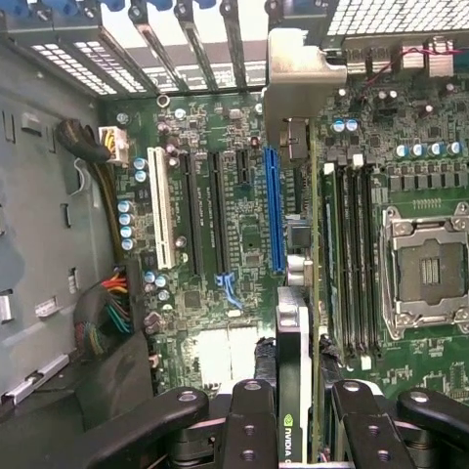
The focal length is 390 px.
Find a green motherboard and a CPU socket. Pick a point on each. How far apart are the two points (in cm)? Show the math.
Green motherboard: at (428, 153), depth ≈ 29.4 cm
CPU socket: at (428, 254), depth ≈ 29.8 cm
Difference across the image ≈ 7.8 cm
Depth difference = 29.8 - 29.4 = 0.4 cm
Distance = sqrt(difference across the image^2 + depth difference^2) = sqrt(7.8^2 + 0.4^2) = 7.8 cm
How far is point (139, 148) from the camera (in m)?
0.287
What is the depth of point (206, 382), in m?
0.300
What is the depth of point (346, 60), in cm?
27.4
